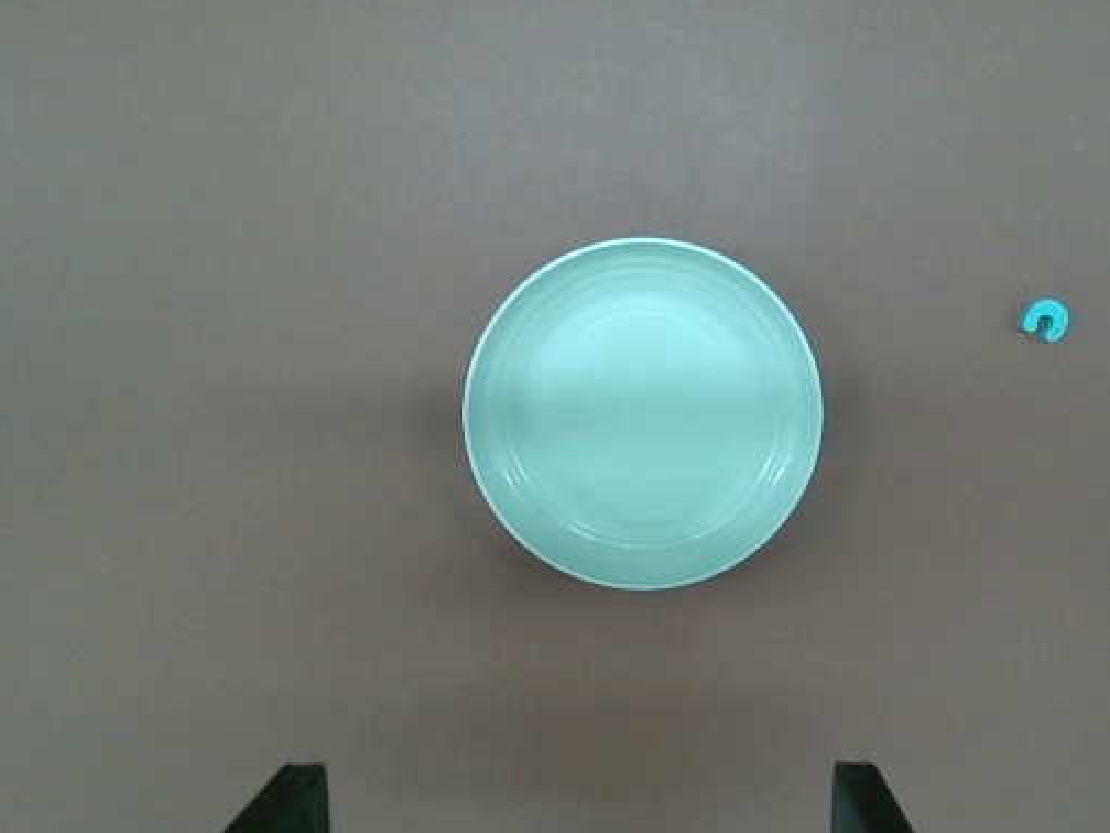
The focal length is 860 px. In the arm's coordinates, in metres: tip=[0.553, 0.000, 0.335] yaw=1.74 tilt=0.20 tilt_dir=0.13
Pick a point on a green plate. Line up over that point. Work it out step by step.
Green plate: at (644, 413)
Going straight down, the gripper lands at: (622, 401)
Gap right in the picture ≈ 0.013 m
Gap up in the picture ≈ -0.007 m
Picture right, in the arm's axes = (cos(yaw), sin(yaw)) = (cos(1.74), sin(1.74)) = (-0.168, 0.986)
Picture up, in the arm's axes = (-sin(yaw), cos(yaw)) = (-0.986, -0.168)
Move = gap right × picture right + gap up × picture up = 0.013 × (-0.168, 0.986) + (-0.007) × (-0.986, -0.168) = (0.005, 0.014) m
New position = tip + move = (0.553, 0.000) + (0.005, 0.014) = (0.558, 0.014) m
Distance to move = √(0.005² + 0.014²) = 0.015 m
Lined up to begin with (within 0.02 m)? 0.015 < 0.02, so yes
